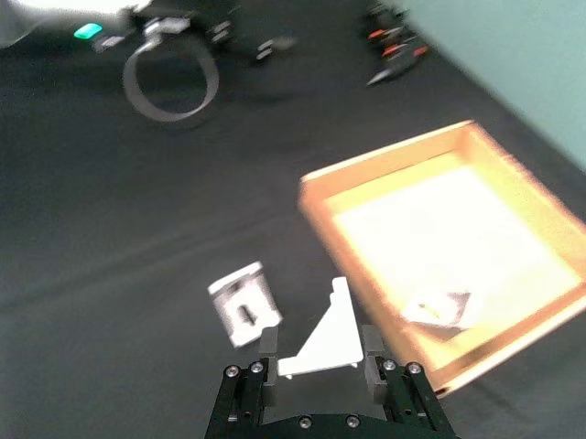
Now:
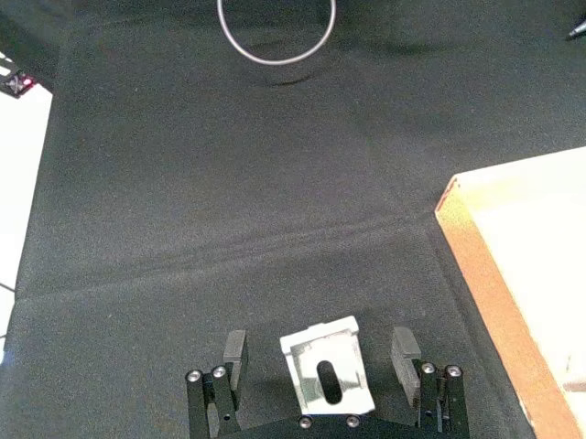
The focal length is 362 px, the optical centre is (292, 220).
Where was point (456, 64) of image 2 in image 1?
[304, 107]
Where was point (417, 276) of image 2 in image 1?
[294, 247]
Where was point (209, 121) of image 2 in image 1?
[128, 165]
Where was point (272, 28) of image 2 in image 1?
[168, 91]
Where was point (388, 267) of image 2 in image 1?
[274, 244]
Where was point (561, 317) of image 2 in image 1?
[381, 255]
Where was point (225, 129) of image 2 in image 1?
[143, 169]
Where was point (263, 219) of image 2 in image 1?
[182, 228]
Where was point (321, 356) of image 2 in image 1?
[236, 305]
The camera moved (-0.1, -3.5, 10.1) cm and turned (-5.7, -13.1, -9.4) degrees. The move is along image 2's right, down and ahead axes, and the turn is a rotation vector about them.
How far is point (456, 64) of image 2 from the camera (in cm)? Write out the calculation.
Same point in image 1: (304, 107)
Lens distortion: small
With the camera's turn undone = (304, 107) rotated by (5.7, 13.1, 9.4) degrees = (414, 71)
Parallax in x = 414 - 456 = -42 px
Pixels from centre = 414 - 292 = 122 px
Depth = (focal length * move right - pixels from centre * move ahead) / parallax = (362 * (-0.1) - 122 * 10.1) / (-42) = (-36.2 - 1232.2) / (-42) = -1268.4 / (-42) = 30.2 cm
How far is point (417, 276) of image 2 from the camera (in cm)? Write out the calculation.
Same point in image 1: (294, 247)
Lens distortion: small
With the camera's turn undone = (294, 247) rotated by (5.7, 13.1, 9.4) degrees = (376, 218)
Parallax in y = 218 - 276 = -58 px
Pixels from centre = 218 - 220 = -2 px
Depth = (focal length * move down - pixels from centre * move ahead) / parallax = (362 * (-3.5) - (-2) * 10.1) / (-58) = (-1267 - (-20.2)) / (-58) = -1246.8 / (-58) = 21.5 cm
